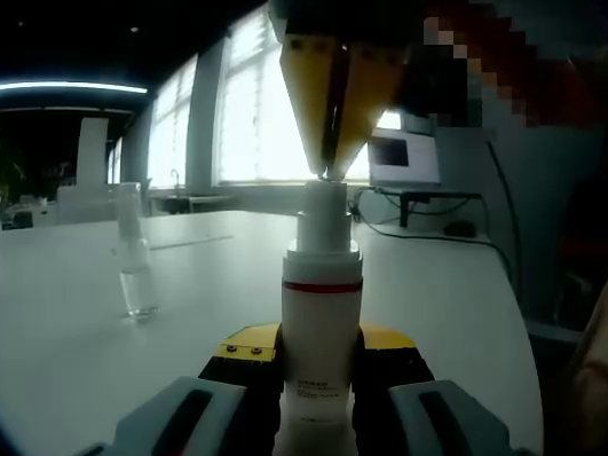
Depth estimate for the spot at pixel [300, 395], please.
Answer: 0.085 metres
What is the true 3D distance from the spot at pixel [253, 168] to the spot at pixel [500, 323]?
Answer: 1.850 metres
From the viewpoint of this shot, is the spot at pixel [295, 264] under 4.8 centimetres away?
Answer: no
